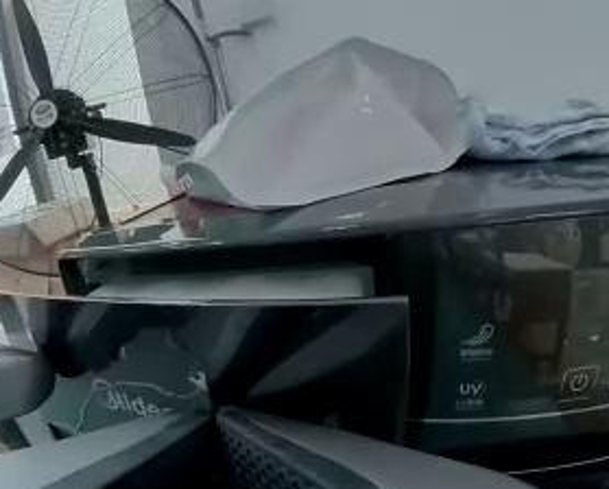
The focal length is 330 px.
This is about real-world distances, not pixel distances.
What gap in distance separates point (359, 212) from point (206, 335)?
0.082 meters

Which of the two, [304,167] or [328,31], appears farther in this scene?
[328,31]

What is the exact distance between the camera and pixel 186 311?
4.08 inches

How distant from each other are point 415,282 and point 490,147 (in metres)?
0.137

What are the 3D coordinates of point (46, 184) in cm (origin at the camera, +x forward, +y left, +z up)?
(127.2, 123.0, 30.3)

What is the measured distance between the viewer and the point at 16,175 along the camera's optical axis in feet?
1.850

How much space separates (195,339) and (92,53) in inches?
35.74

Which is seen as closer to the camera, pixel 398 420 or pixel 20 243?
pixel 398 420

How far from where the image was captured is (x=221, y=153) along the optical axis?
148 mm

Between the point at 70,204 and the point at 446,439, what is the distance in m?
1.261

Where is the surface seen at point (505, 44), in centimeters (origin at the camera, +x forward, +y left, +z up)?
(68.4, -49.0, 45.5)

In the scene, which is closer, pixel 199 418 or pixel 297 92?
pixel 199 418

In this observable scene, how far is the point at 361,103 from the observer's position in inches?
7.33

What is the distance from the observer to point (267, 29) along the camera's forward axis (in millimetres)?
738

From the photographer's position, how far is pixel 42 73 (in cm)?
53.4

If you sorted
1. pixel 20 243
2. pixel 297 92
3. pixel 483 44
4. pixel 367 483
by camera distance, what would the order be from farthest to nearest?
pixel 20 243, pixel 483 44, pixel 297 92, pixel 367 483

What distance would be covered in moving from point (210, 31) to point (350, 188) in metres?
0.808

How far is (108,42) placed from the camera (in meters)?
0.651

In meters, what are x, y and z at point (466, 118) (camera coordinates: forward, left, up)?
(0.215, -0.112, 0.083)

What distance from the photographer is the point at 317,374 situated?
0.106 m

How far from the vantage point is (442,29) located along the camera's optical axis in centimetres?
69.4

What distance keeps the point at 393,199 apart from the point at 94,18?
3.015 ft

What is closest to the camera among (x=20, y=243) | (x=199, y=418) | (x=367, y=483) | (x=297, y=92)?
(x=367, y=483)
